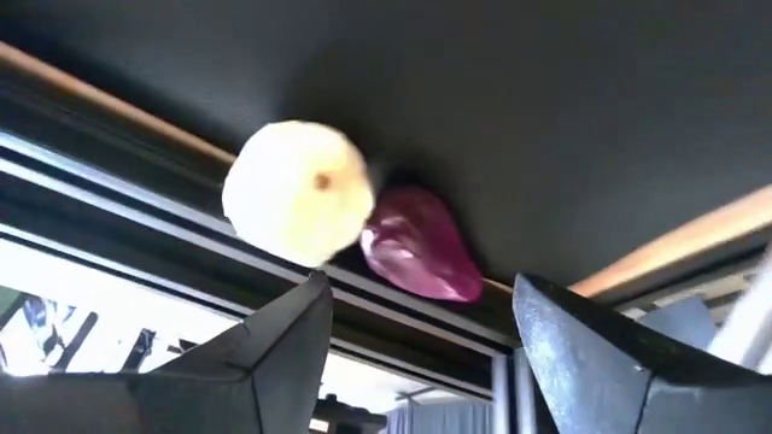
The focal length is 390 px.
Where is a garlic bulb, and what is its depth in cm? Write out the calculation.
Position in the image: (297, 191)
Edge pixels: (238, 159), (364, 222)
Span in pixels = sqrt((364 - 238)^2 + (222 - 159)^2) = 141 px
Real span: about 3.9 cm
Distance from the camera = focal length * real span / span in pixels = 390 * 3.9 / 141 = 10.8 cm
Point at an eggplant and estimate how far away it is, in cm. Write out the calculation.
Position in the image: (421, 246)
Edge pixels: (409, 292), (445, 208)
Span in pixels = sqrt((445 - 409)^2 + (292 - 208)^2) = 91 px
Real span: about 3.2 cm
Distance from the camera = focal length * real span / span in pixels = 390 * 3.2 / 91 = 13.7 cm
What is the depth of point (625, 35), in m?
0.08
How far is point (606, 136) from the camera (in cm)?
10.5
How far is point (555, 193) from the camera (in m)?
0.12
